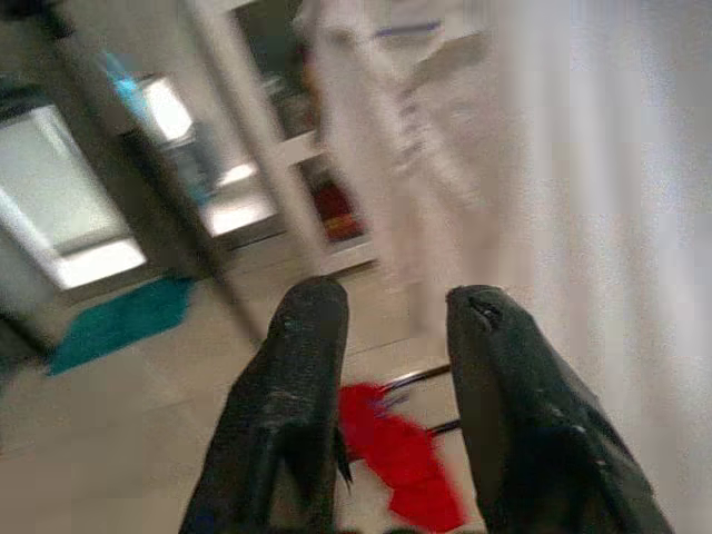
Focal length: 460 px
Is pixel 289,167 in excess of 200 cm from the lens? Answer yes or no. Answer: no
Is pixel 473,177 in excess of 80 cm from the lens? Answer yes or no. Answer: no
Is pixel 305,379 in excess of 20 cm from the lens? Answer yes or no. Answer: no
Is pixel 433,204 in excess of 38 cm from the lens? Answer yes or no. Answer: yes
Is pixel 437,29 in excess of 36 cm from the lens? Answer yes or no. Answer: yes
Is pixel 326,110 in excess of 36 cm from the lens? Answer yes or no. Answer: yes
